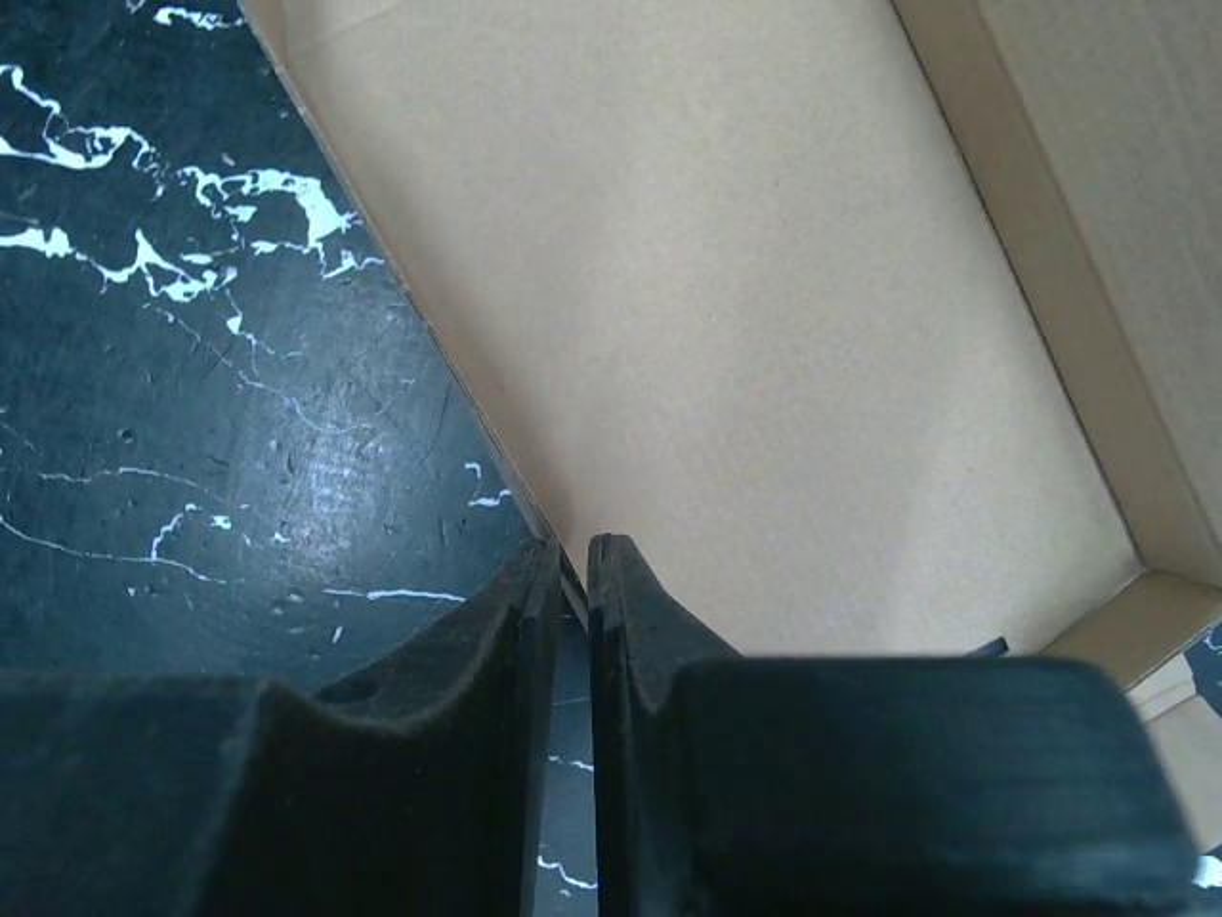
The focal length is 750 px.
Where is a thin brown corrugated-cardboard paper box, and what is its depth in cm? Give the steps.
Location: (684, 230)
Edges: (499, 450), (971, 183)
Size in the image = √((971 − 499)² + (450 − 183)²) = 542 px
Physical size ≈ 12.6 cm
Depth = focal length × physical size / size in the image = 750 × 12.6 / 542 = 17.4 cm
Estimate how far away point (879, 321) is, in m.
0.17
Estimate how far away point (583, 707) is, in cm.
17.9
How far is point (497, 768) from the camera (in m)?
0.09
